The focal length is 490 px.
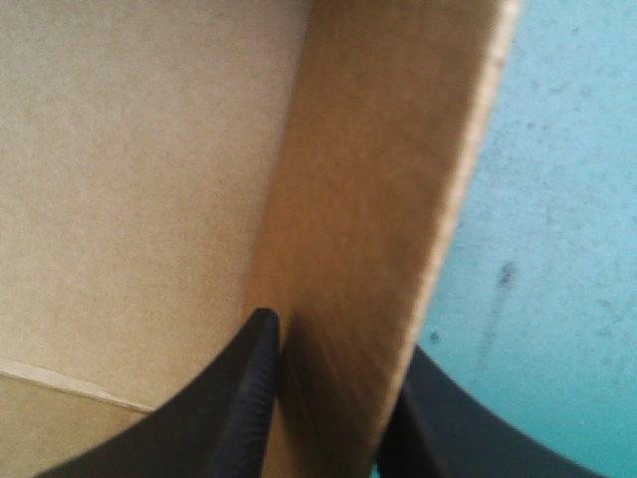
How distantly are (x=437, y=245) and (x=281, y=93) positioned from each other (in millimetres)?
130

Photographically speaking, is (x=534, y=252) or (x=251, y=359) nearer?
(x=251, y=359)

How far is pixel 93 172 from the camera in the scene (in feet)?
0.649

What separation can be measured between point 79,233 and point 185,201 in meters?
0.046

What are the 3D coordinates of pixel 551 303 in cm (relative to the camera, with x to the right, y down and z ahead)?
(9.2, 3.4, 19.5)

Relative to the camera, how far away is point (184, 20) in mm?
188

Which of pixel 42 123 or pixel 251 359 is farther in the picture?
pixel 42 123

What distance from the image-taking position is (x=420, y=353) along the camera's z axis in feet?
0.318

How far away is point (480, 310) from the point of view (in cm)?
19.7

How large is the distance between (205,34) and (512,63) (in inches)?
4.55

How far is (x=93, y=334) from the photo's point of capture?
205 millimetres

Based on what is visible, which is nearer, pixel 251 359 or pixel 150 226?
pixel 251 359

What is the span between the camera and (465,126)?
0.069 meters

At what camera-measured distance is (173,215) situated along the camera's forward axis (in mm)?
199

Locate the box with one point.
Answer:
[377,179]

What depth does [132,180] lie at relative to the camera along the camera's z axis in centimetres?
19.7

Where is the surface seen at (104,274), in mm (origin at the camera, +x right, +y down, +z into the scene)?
(-87, 24, 202)

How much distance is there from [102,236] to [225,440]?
155 mm
